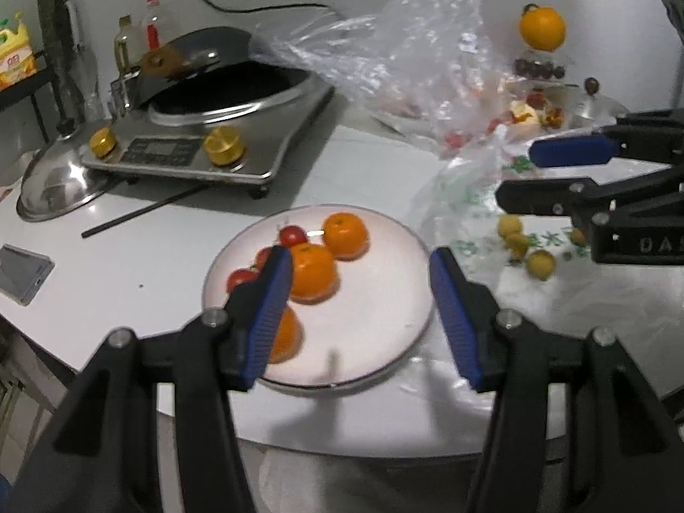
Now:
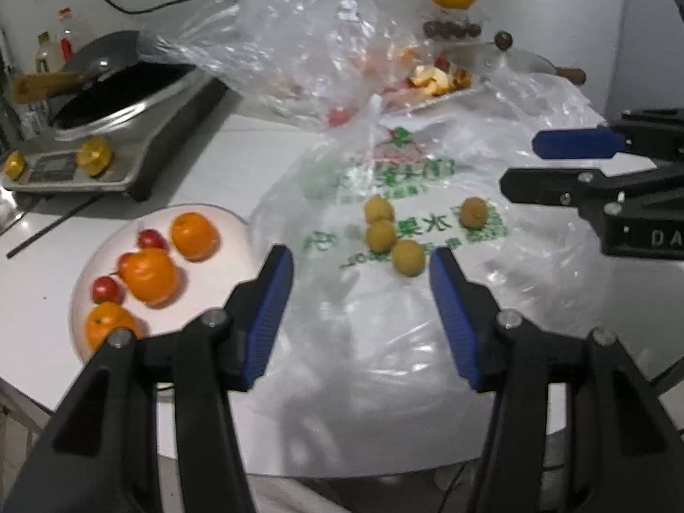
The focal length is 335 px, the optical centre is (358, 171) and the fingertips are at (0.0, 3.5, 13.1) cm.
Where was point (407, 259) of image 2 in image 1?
[543, 266]
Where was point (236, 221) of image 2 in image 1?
[397, 226]
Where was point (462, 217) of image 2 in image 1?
[572, 236]
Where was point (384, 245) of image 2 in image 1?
[519, 254]
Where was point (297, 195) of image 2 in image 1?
[440, 206]
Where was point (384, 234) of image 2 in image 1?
[519, 245]
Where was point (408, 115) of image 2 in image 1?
[528, 145]
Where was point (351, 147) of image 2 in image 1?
[481, 169]
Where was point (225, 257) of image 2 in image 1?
[375, 259]
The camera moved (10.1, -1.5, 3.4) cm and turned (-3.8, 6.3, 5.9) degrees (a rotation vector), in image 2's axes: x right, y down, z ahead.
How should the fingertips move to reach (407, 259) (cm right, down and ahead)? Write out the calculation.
Same point in image 1: (543, 266)
Lens distortion: too large to triangulate
Estimated depth ≈ 23.0 cm
Right of the camera ≈ 3.5 cm
Down from the camera ≈ 6.3 cm
Offset = (right, down, depth) - fingertips = (3.5, 6.3, 23.0) - (0.0, 3.5, 13.1) = (3.5, 2.8, 9.9) cm
Would the fingertips close on that exact spot? no
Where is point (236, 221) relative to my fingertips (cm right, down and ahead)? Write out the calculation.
Same point in image 1: (397, 226)
Lens distortion: small
Corrected for the turn = (397, 226) rotated by (3.8, -6.3, -5.9) degrees = (364, 201)
Disparity in x = 364 - 236 = 128 px
Pixels from centre = 364 - 358 = 6 px
Depth = (focal length · move right - pixels from centre · move ahead) / disparity = (335 · 10.1 - 6 · 3.4) / 128 = (3383.5 - 20.4) / 128 = 3363.1 / 128 = 26.3 cm
Right of the camera ≈ -10.1 cm
Down from the camera ≈ 4.1 cm
Offset = (right, down, depth) - fingertips = (-10.1, 4.1, 26.3) - (0.0, 3.5, 13.1) = (-10.1, 0.6, 13.2) cm
Would the fingertips close on that exact spot? no
